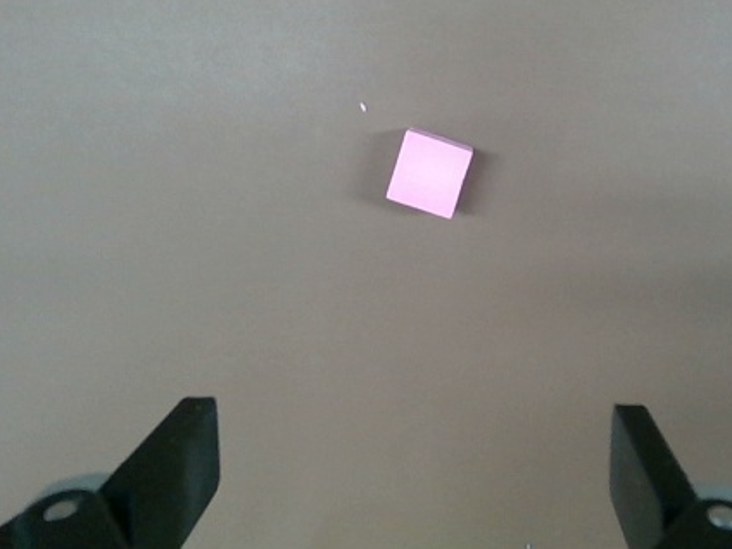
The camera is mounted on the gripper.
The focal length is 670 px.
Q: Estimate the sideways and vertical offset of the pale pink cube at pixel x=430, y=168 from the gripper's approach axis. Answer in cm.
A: You'd move 1.4 centimetres left and 4.0 centimetres up.
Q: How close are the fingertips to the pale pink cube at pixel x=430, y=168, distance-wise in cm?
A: Around 42.5 centimetres, I'd say.
